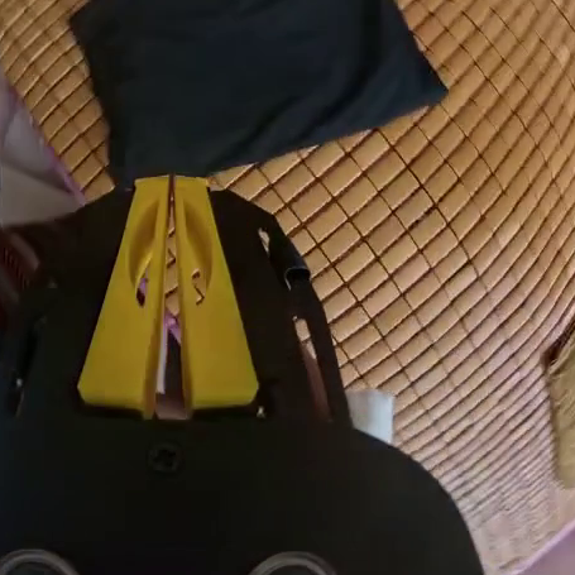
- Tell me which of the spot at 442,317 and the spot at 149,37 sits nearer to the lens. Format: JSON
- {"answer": "spot at 149,37"}
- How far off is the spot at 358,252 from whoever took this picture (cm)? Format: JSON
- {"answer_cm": 35.9}
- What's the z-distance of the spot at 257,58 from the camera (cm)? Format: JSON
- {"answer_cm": 29.7}
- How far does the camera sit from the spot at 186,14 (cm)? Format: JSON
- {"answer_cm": 27.5}
